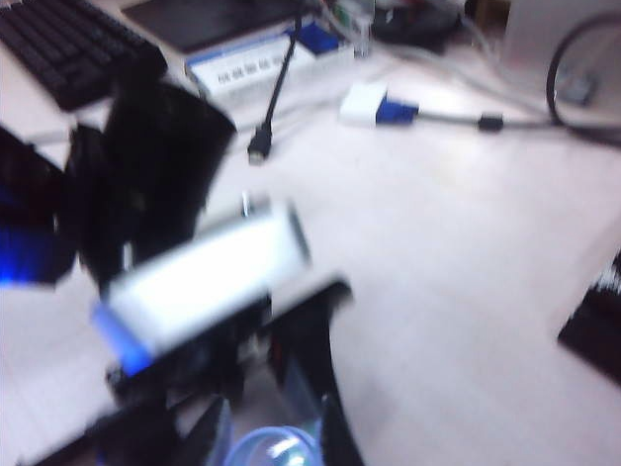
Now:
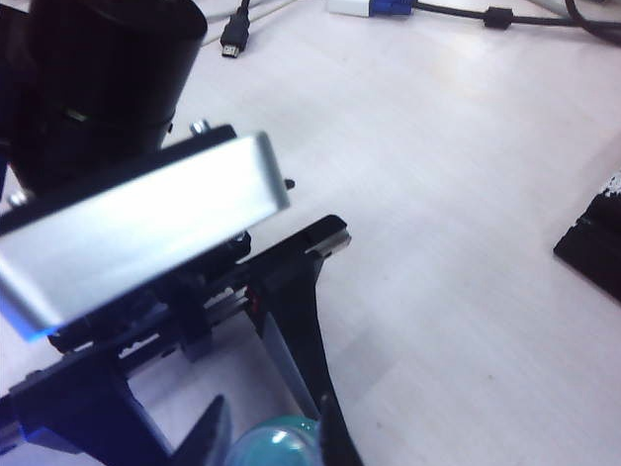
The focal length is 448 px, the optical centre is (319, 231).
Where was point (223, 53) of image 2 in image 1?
[250, 161]
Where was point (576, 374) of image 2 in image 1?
[583, 455]
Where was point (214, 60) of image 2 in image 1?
[240, 165]
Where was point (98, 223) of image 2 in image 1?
moved
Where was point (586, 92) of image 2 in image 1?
[575, 187]
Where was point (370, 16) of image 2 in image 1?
[376, 125]
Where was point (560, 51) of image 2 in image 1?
[548, 152]
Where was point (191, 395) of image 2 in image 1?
out of view
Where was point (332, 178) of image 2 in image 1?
[345, 267]
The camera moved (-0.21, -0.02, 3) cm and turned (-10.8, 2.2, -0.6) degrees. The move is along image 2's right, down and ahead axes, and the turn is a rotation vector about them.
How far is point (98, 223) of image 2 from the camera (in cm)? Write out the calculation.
Same point in image 1: it moved, so can't triangulate
Depth by eye ≈ 9.0 cm
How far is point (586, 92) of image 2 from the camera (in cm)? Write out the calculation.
Same point in image 1: (575, 187)
Lens distortion: small
With the camera's turn undone = (575, 187) rotated by (10.8, -2.2, 0.6) degrees = (562, 104)
Disparity in x = 562 − 586 = -24 px
Pixels from centre = 562 − 319 = 243 px
Depth = (focal length × move right − pixels from centre × move ahead) / disparity = (448 × (-0.21) − 243 × 3) / (-24) = (-94.08 − 729) / (-24) = -823.08 / (-24) = 34.3 cm
